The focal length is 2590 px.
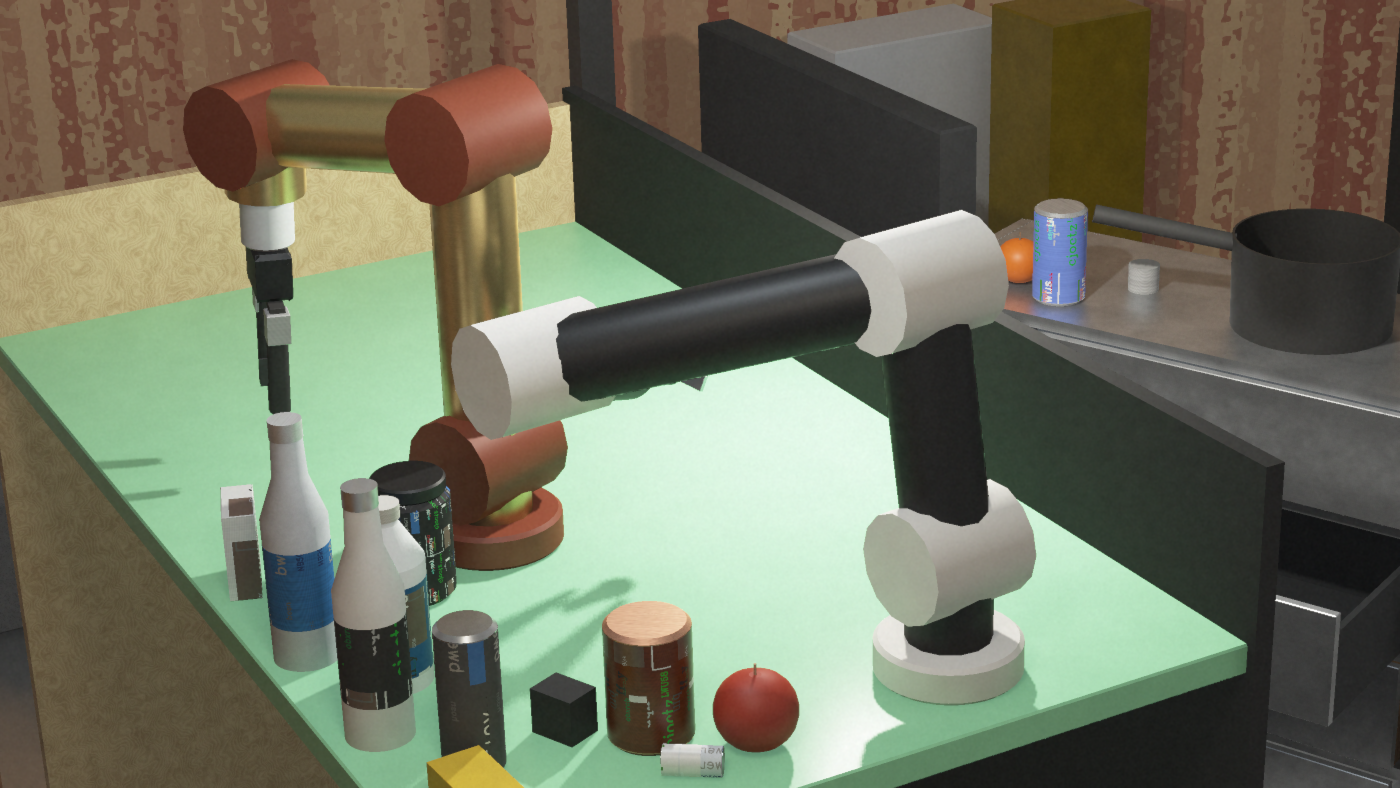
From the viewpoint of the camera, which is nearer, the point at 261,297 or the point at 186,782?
the point at 261,297

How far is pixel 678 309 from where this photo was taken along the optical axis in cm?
216.2

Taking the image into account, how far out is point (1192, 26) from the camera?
5391 mm

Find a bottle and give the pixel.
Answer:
[296,554]

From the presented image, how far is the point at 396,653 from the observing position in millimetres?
2133

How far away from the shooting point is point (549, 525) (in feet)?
8.116

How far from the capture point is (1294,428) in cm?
302.2

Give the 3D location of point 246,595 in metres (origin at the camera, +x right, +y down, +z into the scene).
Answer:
(-0.423, 0.188, 2.416)

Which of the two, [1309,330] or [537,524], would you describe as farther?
[1309,330]

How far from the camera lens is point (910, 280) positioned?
2090mm

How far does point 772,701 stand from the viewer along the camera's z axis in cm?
210.7

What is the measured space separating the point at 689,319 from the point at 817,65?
5.607ft

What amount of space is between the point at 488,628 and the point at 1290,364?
4.319 ft

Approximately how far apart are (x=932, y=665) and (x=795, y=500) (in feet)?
1.378

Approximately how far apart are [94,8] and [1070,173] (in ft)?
6.284

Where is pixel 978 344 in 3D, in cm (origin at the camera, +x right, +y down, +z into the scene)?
(27.7, -4.9, 257.4)

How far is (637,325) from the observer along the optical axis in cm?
216.6

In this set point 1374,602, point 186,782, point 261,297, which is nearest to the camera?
point 261,297
